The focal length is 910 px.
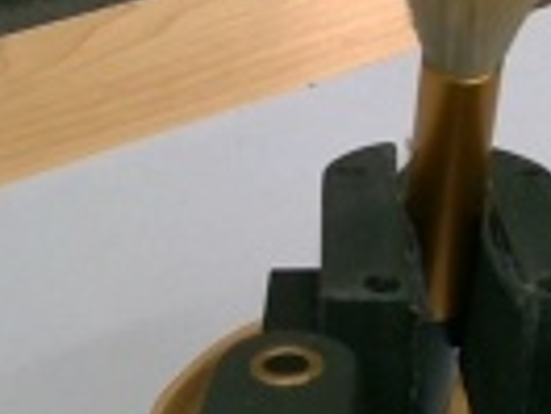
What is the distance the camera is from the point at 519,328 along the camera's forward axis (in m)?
0.08

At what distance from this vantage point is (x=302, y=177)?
11.82 inches

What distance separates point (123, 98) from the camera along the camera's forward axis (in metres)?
0.35

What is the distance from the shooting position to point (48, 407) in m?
0.25

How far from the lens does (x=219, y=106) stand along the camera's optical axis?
0.35 m

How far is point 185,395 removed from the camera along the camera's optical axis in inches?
6.59

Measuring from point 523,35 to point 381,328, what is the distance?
0.30m

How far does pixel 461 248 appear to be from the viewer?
3.68 inches

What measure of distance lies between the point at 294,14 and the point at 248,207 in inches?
4.98

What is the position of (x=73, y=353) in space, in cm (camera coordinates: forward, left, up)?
(25.7, 5.6, -4.0)

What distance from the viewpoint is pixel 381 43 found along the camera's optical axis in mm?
377

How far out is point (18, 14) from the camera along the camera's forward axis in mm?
1321

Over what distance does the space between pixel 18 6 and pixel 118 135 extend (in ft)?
3.54

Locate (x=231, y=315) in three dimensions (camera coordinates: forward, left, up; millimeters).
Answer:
(266, 12, -31)

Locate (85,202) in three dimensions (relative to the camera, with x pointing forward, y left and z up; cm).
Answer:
(29.0, 5.9, 0.2)

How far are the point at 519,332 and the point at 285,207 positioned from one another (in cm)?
21.4
